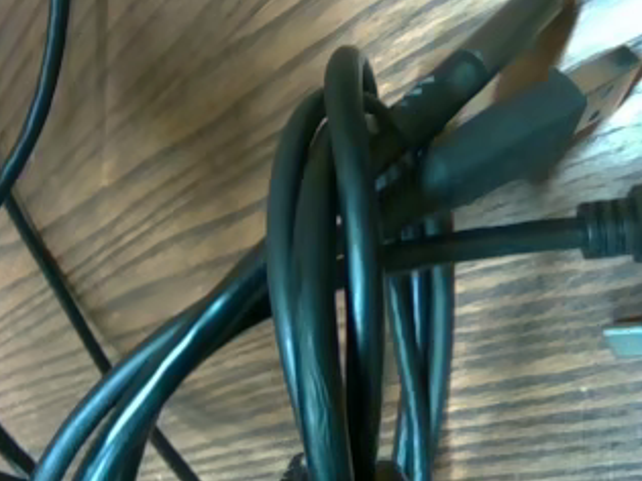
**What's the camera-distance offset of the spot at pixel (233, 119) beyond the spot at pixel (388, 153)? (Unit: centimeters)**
6

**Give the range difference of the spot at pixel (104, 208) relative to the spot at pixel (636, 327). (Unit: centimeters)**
9

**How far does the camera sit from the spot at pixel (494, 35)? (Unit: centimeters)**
10

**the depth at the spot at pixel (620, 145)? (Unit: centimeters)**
11

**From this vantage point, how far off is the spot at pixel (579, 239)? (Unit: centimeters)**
10

